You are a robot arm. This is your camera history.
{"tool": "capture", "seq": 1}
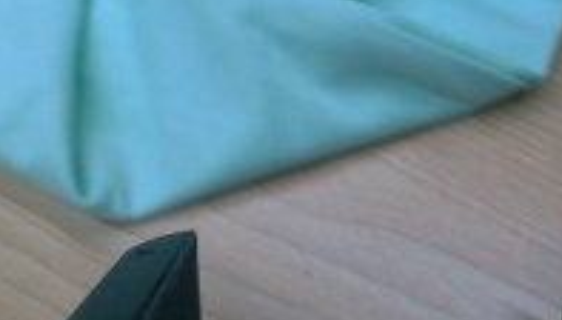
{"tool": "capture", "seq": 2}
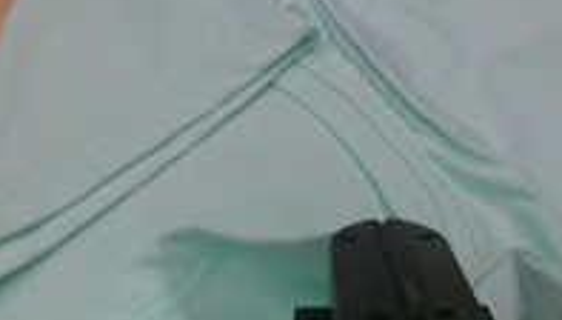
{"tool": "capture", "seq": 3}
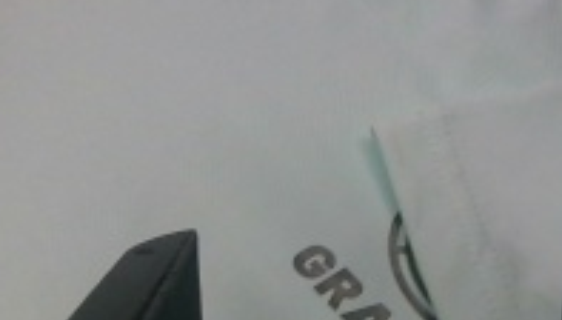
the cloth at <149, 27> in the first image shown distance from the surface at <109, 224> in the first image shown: 0.05 m
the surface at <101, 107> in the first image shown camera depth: 0.15 m
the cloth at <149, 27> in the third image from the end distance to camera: 0.15 m
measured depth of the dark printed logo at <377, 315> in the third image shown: 0.13 m
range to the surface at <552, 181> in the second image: 0.19 m
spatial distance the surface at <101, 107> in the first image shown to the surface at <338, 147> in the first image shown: 0.05 m
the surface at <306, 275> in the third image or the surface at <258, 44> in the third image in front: the surface at <306, 275> in the third image
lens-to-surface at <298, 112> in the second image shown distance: 0.21 m
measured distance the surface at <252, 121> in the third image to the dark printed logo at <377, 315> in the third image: 0.06 m
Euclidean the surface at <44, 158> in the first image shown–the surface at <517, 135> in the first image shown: 0.10 m
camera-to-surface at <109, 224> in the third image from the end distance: 0.13 m
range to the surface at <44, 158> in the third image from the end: 0.14 m
